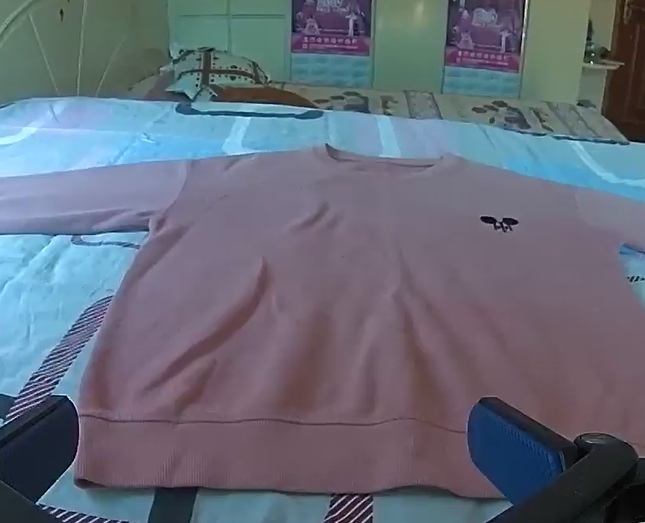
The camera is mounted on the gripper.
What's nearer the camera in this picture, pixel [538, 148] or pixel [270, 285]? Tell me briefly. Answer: Should be pixel [270, 285].
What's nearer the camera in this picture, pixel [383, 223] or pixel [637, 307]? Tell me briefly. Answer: Should be pixel [637, 307].
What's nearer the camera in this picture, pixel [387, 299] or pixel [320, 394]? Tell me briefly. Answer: Should be pixel [320, 394].
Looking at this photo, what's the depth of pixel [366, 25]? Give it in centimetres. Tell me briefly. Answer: Roughly 262.7 cm.
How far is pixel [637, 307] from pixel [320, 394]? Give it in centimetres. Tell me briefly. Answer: approx 32.0 cm
